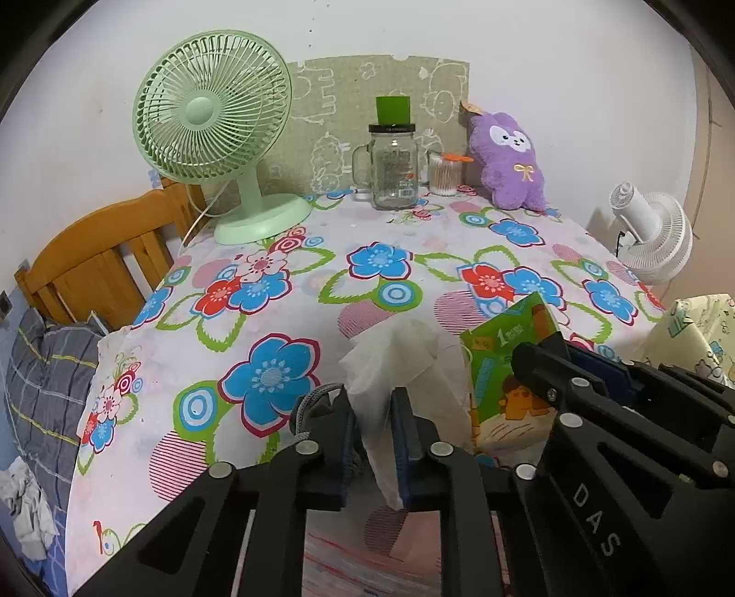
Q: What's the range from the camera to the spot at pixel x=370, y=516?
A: It's 0.130 m away.
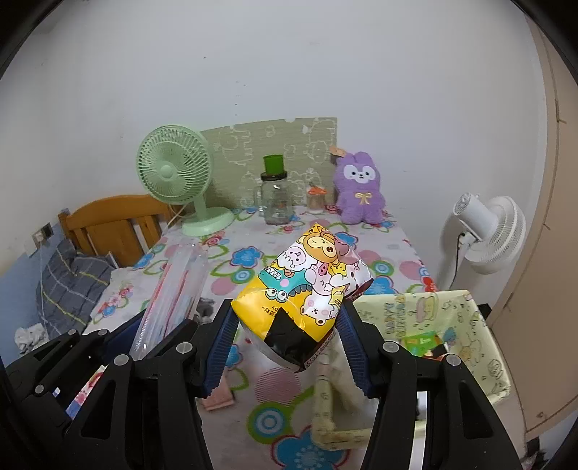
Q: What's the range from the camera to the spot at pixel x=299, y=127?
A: It's 0.595 m away.
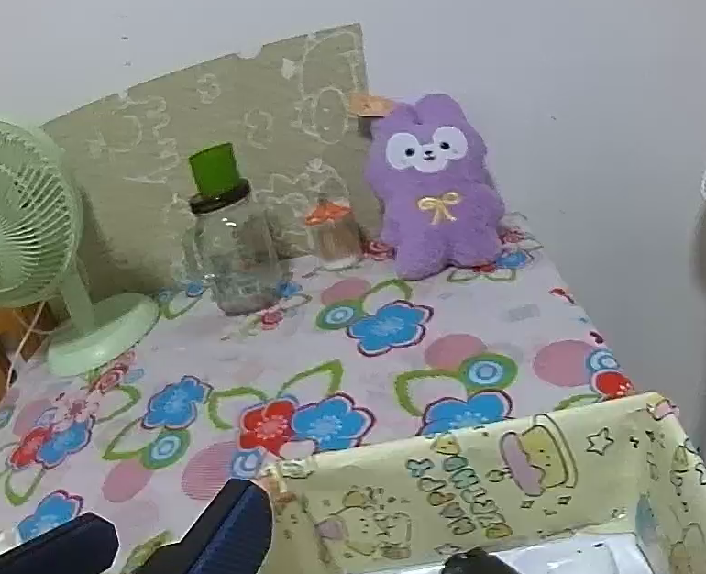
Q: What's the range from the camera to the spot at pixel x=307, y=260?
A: It's 0.741 m away.
